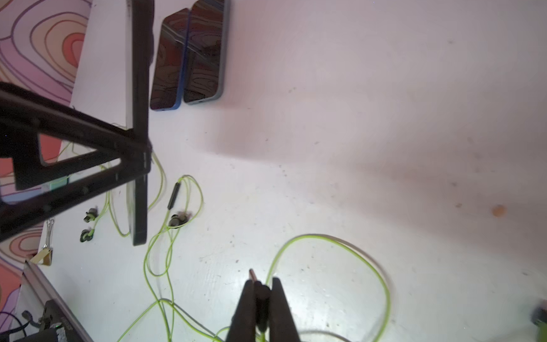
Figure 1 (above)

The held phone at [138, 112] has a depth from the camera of 123 millimetres.
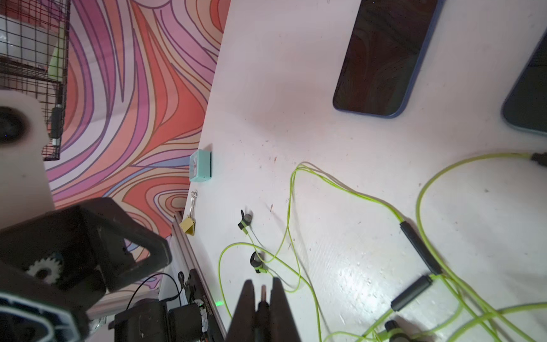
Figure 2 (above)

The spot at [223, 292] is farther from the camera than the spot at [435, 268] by 226 millimetres.
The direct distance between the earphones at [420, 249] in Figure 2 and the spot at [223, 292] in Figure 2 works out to 333 millimetres.
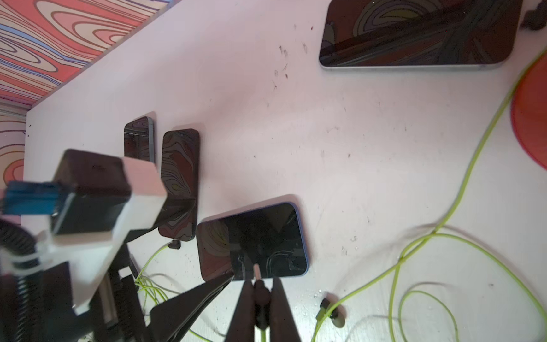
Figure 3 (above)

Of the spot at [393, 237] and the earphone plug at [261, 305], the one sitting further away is the spot at [393, 237].
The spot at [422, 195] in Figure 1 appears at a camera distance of 167 millimetres.
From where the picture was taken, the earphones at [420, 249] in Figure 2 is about 165 millimetres away.
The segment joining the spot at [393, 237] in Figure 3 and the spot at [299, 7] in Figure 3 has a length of 258 millimetres.
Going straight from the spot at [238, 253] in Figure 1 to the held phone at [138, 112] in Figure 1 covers 169 millimetres.
